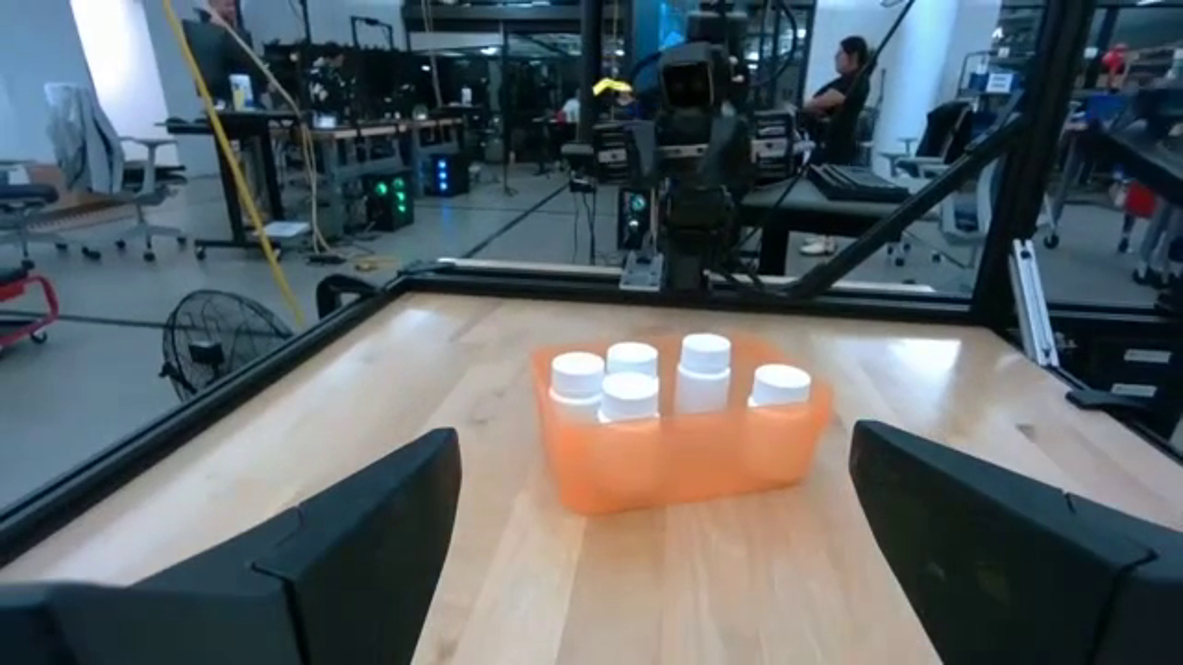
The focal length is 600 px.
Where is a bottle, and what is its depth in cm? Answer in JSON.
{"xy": [705, 366], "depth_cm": 43.5}
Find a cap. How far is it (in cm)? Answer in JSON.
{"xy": [577, 368], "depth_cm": 39.4}
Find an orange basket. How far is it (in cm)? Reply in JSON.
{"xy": [675, 459], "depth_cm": 36.3}
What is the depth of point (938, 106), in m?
3.804
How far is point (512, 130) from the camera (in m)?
4.669
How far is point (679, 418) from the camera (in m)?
0.352
